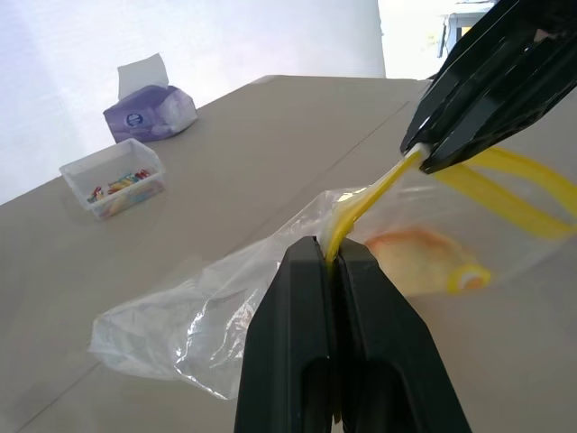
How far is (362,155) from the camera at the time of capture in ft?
1.312

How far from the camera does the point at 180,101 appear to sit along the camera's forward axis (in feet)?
1.895

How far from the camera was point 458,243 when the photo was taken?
0.757 feet

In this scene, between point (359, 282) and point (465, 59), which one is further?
point (465, 59)

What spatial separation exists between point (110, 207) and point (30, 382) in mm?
208

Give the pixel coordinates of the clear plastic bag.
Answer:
(218,311)

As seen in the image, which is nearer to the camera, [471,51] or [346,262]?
[346,262]

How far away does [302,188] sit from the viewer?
37.0 cm

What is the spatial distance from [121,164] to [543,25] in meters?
0.475

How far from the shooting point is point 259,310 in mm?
69

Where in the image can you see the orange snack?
(416, 258)

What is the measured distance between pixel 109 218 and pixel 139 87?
0.267 metres

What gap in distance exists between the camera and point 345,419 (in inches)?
2.58

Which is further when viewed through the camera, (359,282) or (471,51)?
(471,51)

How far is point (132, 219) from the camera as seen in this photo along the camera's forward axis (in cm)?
40.2

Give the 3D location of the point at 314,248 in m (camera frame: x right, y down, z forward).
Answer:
(0.006, 0.007, 0.084)

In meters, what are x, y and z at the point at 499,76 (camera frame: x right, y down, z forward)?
(0.067, -0.046, 0.111)

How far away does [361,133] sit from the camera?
1.465ft
